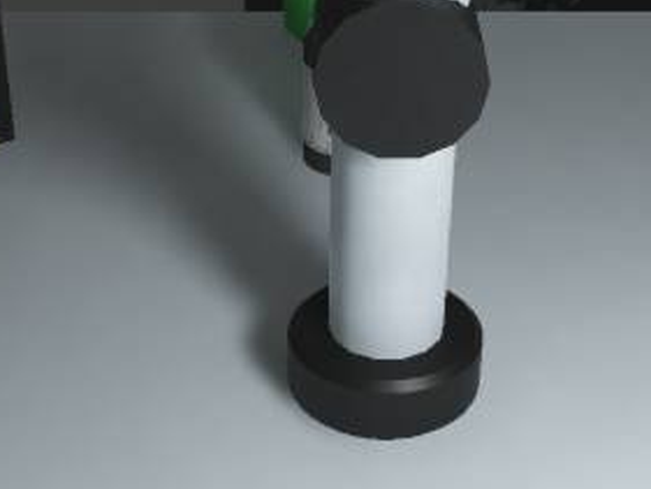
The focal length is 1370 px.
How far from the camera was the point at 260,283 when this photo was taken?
2.457ft

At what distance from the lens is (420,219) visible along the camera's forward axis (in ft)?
1.964

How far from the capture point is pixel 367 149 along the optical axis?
1.848 feet

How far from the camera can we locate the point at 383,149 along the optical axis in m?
0.563

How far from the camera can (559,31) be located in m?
1.037

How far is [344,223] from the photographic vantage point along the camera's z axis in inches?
23.99

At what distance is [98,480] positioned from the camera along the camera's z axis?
2.037ft

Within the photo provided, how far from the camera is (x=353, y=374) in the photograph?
627mm
